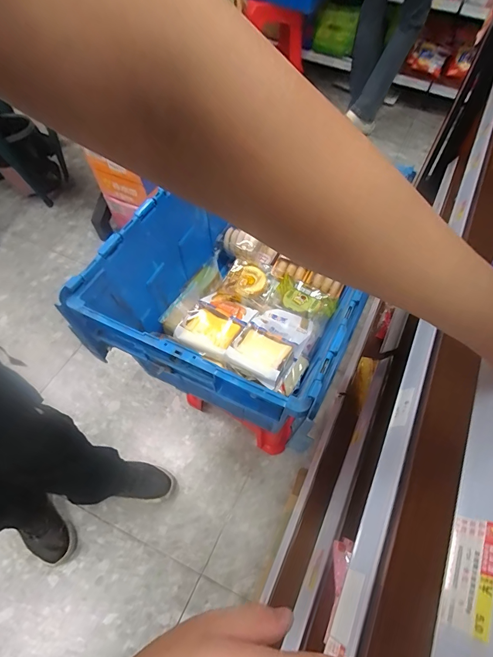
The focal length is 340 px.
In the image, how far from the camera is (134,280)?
662 mm

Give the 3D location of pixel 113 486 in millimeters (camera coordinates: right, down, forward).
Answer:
(-380, 459, 984)

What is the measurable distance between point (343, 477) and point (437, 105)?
2.467 m

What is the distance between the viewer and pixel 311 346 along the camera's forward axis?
774 millimetres

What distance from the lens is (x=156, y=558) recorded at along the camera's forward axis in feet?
3.239

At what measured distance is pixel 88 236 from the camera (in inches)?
68.92

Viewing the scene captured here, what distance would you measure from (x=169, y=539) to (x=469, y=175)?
49.75 inches

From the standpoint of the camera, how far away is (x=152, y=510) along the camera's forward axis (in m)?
1.042

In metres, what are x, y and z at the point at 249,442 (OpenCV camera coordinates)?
(0.015, 0.402, 1.171)

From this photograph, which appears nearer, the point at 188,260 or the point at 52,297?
the point at 188,260

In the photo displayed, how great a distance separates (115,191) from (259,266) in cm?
93.4

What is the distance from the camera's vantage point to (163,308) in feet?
2.544

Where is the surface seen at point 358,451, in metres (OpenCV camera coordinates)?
(0.251, 0.278, 0.734)

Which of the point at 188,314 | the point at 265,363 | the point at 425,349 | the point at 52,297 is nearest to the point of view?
the point at 425,349

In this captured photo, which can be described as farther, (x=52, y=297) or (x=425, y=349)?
(x=52, y=297)

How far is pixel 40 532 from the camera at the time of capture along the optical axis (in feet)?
3.202

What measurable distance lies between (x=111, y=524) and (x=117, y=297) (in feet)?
2.645

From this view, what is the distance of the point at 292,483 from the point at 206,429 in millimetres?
350

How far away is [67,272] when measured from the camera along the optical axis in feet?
5.508

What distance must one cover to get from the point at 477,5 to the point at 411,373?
2.272 metres

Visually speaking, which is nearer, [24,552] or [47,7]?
[47,7]

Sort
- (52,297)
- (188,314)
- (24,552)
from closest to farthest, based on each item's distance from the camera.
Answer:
(188,314), (24,552), (52,297)

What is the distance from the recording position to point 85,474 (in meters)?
0.920
